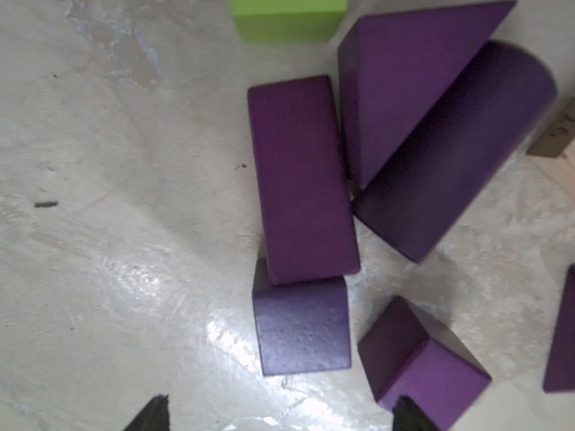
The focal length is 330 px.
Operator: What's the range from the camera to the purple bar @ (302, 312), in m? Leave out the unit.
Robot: 0.103
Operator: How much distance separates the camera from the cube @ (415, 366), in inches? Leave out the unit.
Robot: 4.3
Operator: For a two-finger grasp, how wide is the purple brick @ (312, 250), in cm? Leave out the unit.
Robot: 2.8
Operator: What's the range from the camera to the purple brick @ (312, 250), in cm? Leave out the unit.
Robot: 10.4
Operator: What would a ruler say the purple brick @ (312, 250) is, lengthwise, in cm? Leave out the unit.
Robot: 6.2
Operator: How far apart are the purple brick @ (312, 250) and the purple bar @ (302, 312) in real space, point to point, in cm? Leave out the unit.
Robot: 1.9
